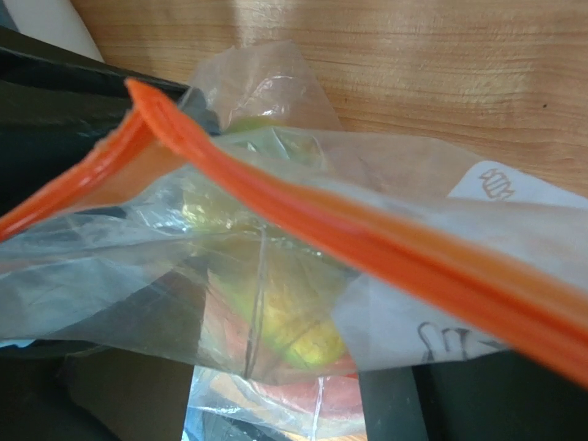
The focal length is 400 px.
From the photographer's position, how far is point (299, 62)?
0.518 feet

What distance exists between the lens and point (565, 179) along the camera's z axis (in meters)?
0.130

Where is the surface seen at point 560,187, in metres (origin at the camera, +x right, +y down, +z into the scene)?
(0.086, -0.011, 0.131)

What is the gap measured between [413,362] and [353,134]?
10.6 cm

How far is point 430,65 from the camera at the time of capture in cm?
13.4

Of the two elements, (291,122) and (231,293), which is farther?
(291,122)

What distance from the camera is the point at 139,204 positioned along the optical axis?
0.309ft

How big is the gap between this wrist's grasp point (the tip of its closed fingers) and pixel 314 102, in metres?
0.067

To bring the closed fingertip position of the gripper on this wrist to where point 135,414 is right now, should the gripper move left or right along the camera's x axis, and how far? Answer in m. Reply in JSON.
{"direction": "left", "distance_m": 0.024}

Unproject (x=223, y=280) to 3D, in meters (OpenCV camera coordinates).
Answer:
(-0.016, 0.014, 0.091)

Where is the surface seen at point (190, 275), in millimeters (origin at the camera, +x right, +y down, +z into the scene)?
(-24, 13, 90)

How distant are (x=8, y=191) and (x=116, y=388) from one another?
71 mm

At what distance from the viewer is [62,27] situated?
0.582ft

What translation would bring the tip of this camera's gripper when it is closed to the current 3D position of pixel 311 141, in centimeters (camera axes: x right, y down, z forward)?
(1.5, -4.8, 0.7)

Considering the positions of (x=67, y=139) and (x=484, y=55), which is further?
(x=484, y=55)

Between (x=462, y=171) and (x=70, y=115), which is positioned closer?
(x=70, y=115)

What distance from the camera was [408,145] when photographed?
151 millimetres

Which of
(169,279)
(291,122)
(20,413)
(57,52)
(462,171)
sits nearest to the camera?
(20,413)

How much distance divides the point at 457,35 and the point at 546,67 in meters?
0.027

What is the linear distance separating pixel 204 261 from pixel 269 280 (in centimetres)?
1.6

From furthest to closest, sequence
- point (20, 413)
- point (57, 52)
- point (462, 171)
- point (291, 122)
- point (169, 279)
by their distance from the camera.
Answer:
point (291, 122) → point (462, 171) → point (57, 52) → point (169, 279) → point (20, 413)

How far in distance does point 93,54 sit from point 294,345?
0.640ft

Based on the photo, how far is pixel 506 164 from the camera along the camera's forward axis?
13.7 cm

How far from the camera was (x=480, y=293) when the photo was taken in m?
0.076

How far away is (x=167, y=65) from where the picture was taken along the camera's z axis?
19.9cm

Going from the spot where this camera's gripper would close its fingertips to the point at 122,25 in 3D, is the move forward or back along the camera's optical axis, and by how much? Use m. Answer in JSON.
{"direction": "forward", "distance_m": 0.053}
